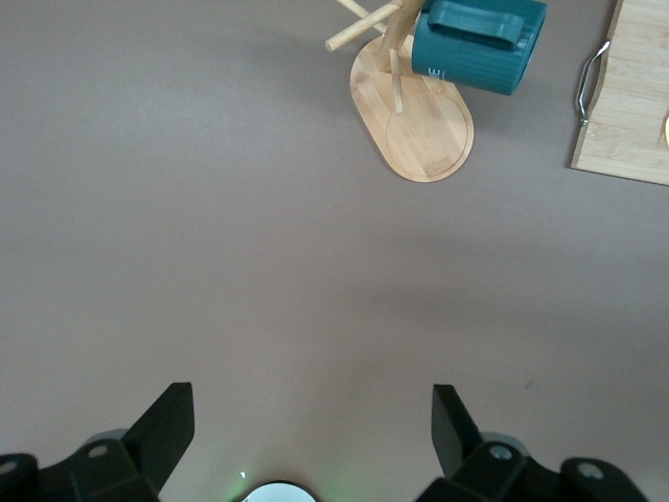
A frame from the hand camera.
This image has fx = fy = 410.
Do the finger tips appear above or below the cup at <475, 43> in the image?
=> below
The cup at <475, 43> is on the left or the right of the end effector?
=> right
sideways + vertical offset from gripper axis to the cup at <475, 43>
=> 0.124 meters right, then 0.223 meters up
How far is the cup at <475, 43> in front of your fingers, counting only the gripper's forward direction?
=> 0.191 meters
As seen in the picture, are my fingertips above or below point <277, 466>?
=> above
